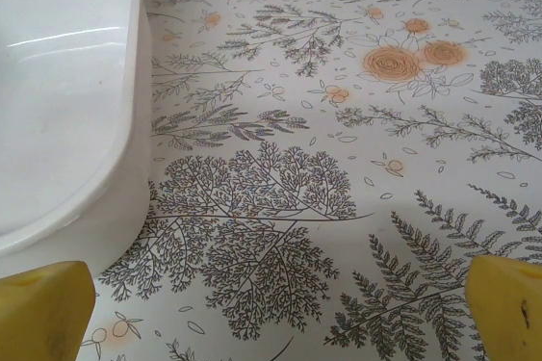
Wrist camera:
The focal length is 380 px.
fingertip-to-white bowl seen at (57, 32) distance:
29.0 cm
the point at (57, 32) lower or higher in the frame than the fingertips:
higher
